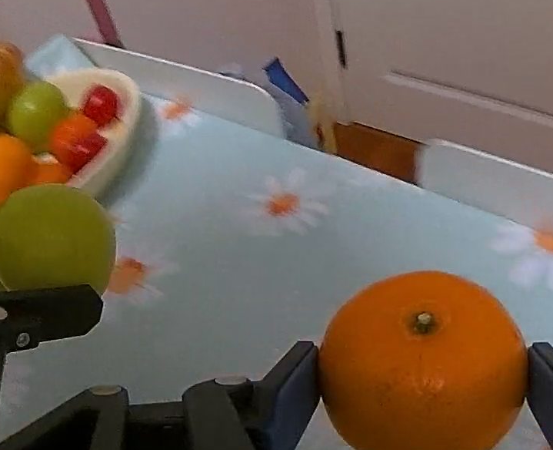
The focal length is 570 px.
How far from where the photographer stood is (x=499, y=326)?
120mm

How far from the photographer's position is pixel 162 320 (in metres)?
0.295

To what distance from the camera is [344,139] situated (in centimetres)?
165.2

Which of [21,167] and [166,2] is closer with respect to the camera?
[21,167]

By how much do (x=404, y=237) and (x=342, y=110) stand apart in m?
1.404

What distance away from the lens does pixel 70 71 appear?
0.497 metres

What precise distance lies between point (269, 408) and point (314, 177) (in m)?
0.253

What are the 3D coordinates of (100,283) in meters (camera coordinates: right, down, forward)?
(-0.066, 0.021, 0.205)

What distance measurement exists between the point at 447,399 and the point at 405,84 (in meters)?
1.419

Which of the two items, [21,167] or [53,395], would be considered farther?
[21,167]

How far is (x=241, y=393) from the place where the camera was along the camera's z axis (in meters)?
0.103

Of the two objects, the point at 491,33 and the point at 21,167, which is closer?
the point at 21,167

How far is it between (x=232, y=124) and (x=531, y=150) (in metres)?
1.105

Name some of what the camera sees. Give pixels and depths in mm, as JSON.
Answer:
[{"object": "apple", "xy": [50, 239], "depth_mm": 191}]

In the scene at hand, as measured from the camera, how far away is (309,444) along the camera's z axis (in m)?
0.229

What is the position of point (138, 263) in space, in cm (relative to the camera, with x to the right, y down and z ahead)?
(-8.2, 2.2, 33.1)

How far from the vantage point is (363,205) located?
0.319 metres

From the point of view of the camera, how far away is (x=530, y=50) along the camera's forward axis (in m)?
1.117
